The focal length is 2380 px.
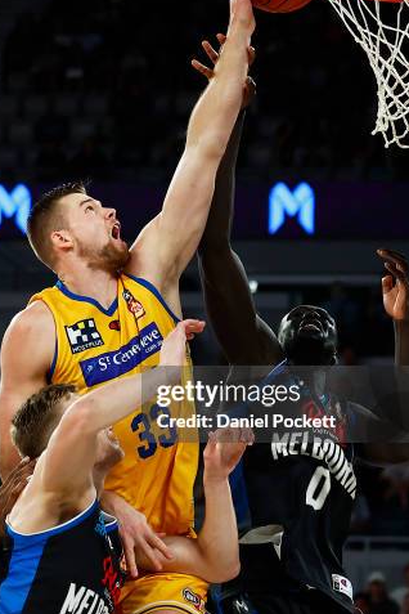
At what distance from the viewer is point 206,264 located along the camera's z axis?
8298mm

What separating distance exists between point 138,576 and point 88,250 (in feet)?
3.89

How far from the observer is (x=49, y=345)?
7.48m

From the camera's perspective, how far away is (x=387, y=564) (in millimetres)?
16599

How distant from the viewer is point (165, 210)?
7961 millimetres

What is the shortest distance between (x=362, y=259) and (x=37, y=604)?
1531 cm

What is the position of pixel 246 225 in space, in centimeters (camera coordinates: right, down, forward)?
(39, -75, 2195)

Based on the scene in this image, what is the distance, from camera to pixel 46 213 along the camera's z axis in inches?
315

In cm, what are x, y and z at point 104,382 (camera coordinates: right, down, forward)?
(-31, 24, 747)

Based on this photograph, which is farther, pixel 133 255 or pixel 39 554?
pixel 133 255

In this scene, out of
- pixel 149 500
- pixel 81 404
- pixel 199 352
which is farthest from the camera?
pixel 199 352

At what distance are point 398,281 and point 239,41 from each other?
1.06 meters

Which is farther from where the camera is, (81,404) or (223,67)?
(223,67)

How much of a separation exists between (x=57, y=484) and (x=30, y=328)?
3.62 ft

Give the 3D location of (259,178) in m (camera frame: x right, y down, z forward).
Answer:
(0.51, -1.20, 22.22)

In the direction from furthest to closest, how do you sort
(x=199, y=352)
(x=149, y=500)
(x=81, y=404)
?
(x=199, y=352), (x=149, y=500), (x=81, y=404)

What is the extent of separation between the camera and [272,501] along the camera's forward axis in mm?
8165

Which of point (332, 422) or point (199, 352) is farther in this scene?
point (199, 352)

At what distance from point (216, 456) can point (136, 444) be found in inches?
22.3

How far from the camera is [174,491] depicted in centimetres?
749

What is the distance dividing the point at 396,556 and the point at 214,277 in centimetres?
867

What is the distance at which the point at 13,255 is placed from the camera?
2224cm

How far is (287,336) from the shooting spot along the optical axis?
845 centimetres
